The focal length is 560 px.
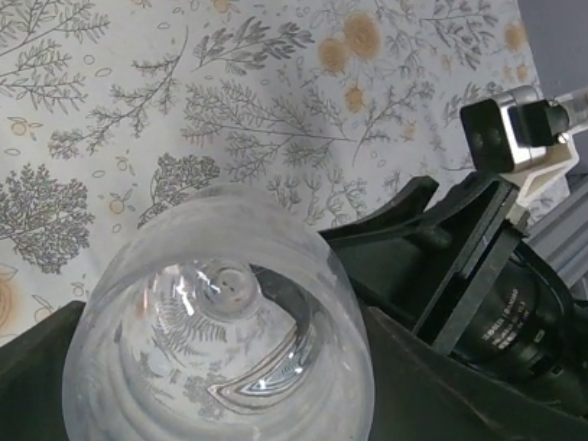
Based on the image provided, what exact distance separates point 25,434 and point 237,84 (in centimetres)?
33.5

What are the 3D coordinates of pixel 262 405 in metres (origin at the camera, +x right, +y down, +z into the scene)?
(-0.008, 0.048, 0.145)

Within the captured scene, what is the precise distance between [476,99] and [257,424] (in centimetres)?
50.1

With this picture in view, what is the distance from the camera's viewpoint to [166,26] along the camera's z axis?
1.213ft

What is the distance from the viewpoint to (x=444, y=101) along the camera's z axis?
0.545 meters

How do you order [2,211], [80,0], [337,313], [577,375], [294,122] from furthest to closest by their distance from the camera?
1. [294,122]
2. [80,0]
3. [2,211]
4. [577,375]
5. [337,313]

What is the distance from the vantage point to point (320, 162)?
445mm

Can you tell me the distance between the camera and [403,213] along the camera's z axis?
0.319m

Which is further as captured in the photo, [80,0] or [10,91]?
[80,0]

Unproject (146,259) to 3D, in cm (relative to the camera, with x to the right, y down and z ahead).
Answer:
(-3.3, 0.9, 12.4)

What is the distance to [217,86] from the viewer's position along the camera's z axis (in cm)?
39.1

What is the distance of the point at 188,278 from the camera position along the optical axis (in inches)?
5.93

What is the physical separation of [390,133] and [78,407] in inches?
16.40

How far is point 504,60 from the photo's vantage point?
2.007 ft

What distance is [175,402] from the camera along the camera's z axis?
14.0 cm

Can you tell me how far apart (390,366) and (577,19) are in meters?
0.654

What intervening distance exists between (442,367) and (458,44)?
1.698 feet

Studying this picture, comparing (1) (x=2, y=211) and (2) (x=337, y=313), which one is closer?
(2) (x=337, y=313)

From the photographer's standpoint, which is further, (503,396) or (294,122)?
(294,122)

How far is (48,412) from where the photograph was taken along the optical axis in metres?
0.107

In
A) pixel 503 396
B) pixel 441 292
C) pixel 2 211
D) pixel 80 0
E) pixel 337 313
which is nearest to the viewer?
pixel 503 396

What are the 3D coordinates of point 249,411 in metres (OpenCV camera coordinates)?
(-0.012, 0.050, 0.144)

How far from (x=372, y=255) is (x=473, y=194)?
5.2 centimetres
